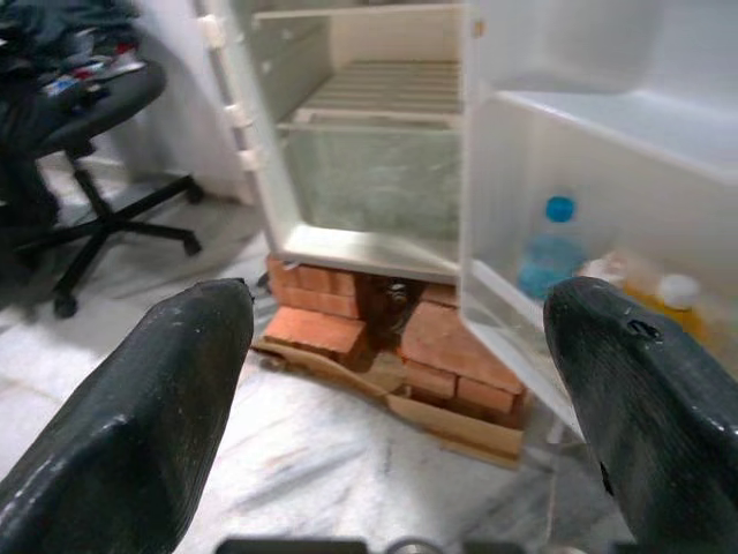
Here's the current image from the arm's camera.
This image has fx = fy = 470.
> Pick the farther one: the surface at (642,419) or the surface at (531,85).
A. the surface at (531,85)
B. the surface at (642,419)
A. the surface at (531,85)
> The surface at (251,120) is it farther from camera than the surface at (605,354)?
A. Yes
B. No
A. Yes
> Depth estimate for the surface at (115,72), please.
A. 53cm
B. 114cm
B. 114cm
